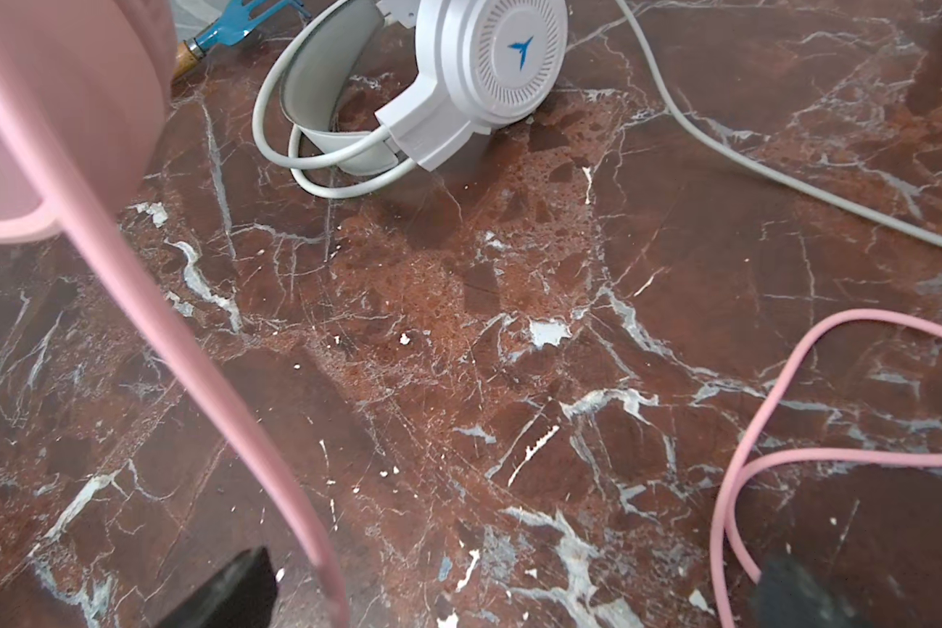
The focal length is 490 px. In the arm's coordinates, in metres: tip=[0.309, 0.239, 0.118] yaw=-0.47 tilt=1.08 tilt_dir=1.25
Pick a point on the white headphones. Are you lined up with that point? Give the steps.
White headphones: at (484, 19)
Where the gripper would land if it went straight down: (582, 608)
Error right in the image ≈ -0.017 m
Error up in the image ≈ 0.241 m
Image right, in the arm's axes = (cos(yaw), sin(yaw)) = (cos(-0.47), sin(-0.47)) = (0.892, -0.453)
Image up, in the arm's axes = (-sin(yaw), cos(yaw)) = (0.453, 0.892)
Move = error right × image right + error up × image up = -0.017 × (0.892, -0.453) + 0.241 × (0.453, 0.892) = (0.094, 0.223) m
Goal = tip + move = (0.309, 0.239) + (0.094, 0.223) = (0.403, 0.462) m
Length of the move = √(0.094² + 0.223²) = 0.242 m
Lined up (within 0.02 m)? 0.242 ≥ 0.02, so no
